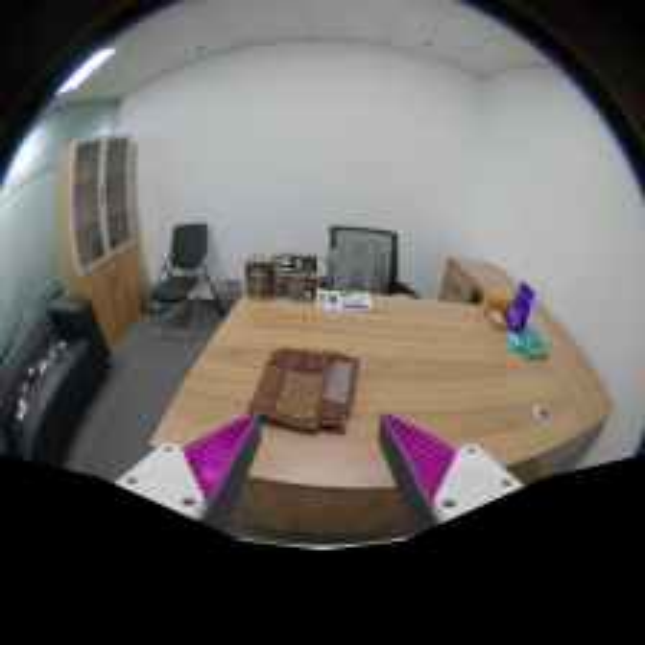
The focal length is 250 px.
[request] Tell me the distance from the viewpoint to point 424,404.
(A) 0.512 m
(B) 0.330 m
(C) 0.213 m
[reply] (A) 0.512 m
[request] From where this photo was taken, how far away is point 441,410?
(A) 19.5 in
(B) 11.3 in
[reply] (A) 19.5 in
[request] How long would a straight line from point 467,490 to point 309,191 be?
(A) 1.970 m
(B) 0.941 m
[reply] (A) 1.970 m
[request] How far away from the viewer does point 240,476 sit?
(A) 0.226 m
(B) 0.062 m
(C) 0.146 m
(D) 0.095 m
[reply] (D) 0.095 m
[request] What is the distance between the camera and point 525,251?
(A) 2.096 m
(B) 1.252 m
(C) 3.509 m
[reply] (B) 1.252 m
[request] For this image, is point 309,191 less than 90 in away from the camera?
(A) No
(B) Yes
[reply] (B) Yes
